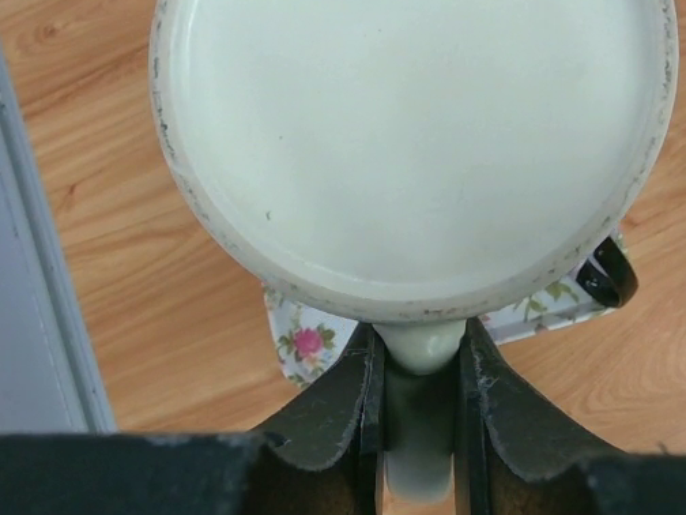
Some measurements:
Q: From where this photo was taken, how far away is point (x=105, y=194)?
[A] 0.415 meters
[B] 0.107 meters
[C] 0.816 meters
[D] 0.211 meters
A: A
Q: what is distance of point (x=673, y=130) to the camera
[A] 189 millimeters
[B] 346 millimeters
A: B
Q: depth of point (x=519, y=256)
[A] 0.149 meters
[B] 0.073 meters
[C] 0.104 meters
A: C
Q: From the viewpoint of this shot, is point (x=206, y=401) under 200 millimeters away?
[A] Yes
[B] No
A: B
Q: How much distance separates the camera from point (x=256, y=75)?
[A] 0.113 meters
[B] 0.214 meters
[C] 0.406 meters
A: A
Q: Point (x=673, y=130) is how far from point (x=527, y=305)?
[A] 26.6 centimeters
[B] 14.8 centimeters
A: B
